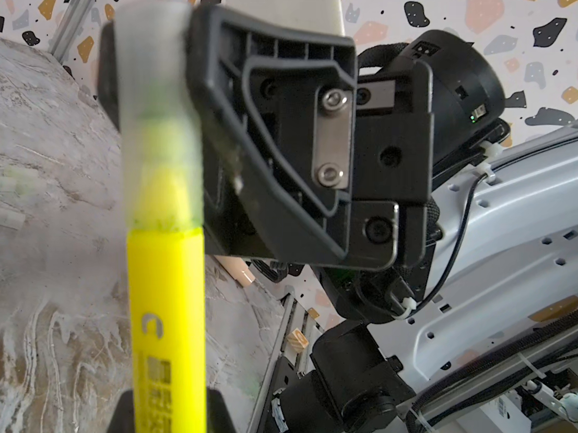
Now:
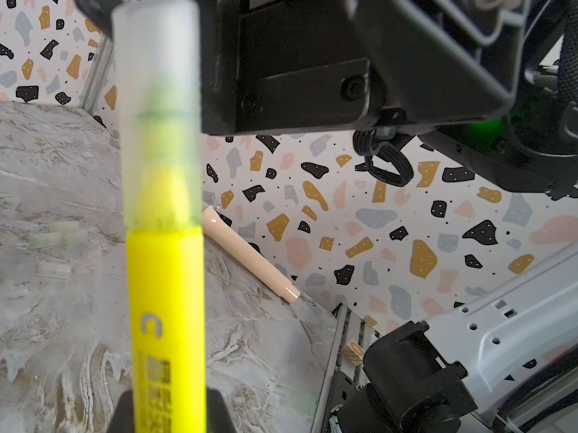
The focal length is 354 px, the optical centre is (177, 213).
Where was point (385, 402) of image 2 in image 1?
[329, 389]
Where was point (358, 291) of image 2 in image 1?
[306, 284]
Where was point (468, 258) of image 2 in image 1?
hidden
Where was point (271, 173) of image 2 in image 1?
hidden
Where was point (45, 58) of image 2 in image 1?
out of view
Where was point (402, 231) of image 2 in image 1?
hidden
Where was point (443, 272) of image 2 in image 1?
hidden
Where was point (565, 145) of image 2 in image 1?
moved
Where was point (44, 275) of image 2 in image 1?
out of view
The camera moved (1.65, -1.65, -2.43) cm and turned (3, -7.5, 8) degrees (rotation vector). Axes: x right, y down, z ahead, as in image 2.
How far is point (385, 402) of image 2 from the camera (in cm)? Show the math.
In image 1: (329, 389)
Lens distortion: small, but non-square pixels can throw off triangulation
Depth by eye ≈ 36.1 cm
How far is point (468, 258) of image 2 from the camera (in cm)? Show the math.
In image 1: hidden, so can't triangulate
Depth by eye ≈ 58.5 cm
